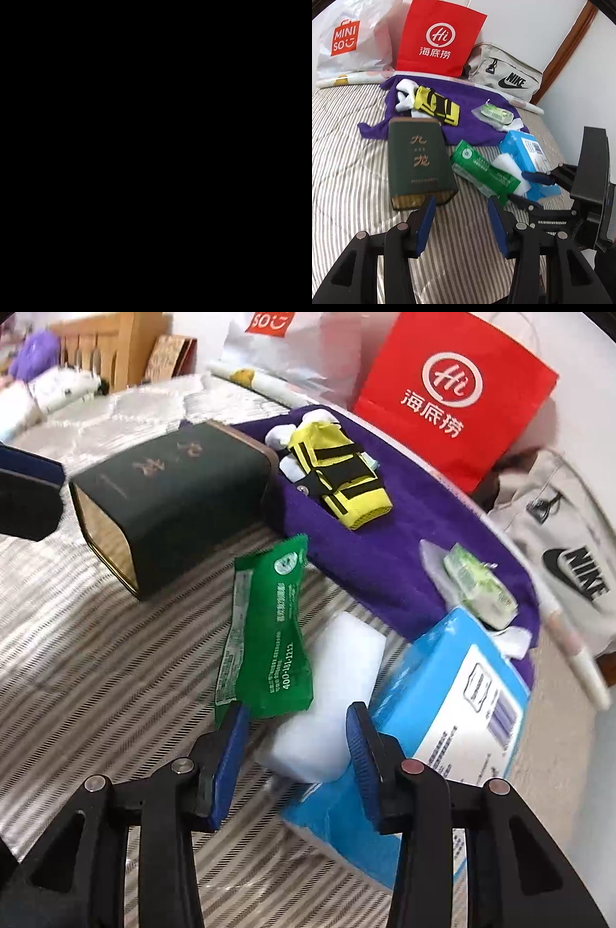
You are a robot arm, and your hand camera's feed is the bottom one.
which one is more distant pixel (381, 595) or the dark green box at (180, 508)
Pixel (381, 595)
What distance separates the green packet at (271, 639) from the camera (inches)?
5.7 in
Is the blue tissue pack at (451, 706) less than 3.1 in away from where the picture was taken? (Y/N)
N
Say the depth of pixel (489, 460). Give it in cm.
31.8 cm
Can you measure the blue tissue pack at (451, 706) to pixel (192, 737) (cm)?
13.2 cm
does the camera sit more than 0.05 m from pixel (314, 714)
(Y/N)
Y
